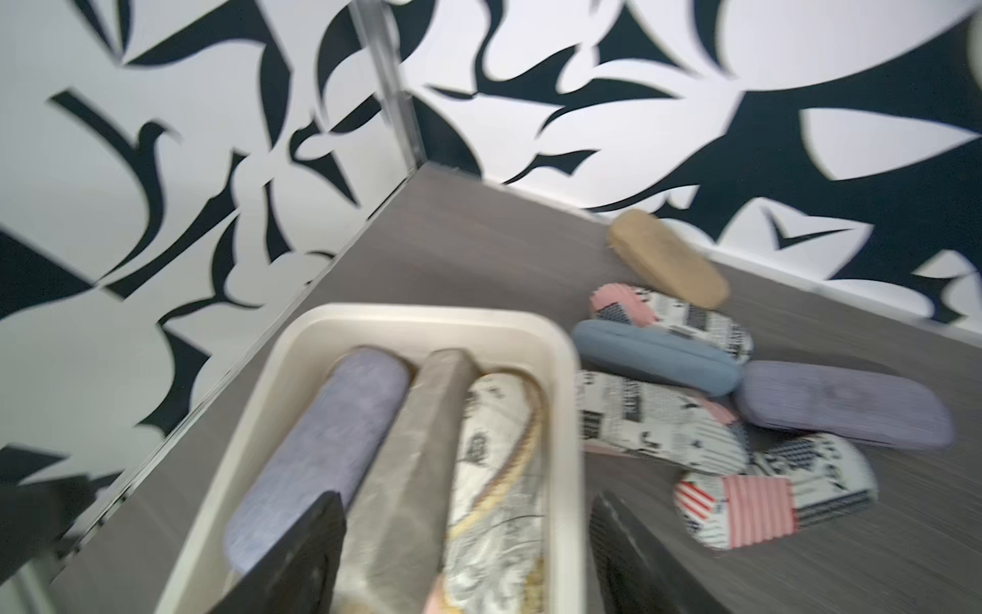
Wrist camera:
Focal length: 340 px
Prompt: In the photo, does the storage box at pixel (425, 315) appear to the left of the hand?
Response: Yes

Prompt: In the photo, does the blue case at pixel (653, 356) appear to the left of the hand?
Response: No

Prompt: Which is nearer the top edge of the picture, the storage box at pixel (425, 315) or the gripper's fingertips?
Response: The storage box at pixel (425, 315)

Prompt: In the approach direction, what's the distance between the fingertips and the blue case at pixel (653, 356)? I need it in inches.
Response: 8.9 in

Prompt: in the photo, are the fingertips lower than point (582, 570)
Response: No

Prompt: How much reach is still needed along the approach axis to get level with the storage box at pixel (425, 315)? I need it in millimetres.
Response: 177 mm

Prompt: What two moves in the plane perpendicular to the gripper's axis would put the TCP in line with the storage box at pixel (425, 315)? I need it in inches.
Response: Left: 1.6 in; down: 1.4 in

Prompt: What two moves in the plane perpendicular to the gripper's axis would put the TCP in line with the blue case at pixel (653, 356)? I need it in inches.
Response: Right: 7.0 in; down: 4.1 in

